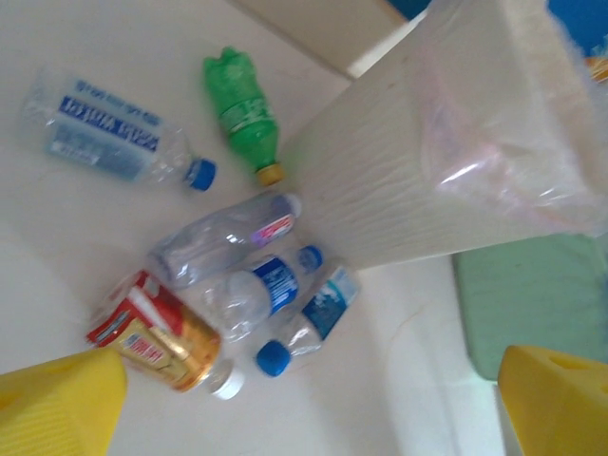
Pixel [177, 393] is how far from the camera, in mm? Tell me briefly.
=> The estimated depth of pixel [177, 393] from the camera is 328mm.
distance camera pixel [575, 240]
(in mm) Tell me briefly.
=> Pixel [575, 240] has a depth from the camera of 565mm.
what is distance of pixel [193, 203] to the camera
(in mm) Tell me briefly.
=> From where the picture was taken, pixel [193, 203] is about 394mm away.
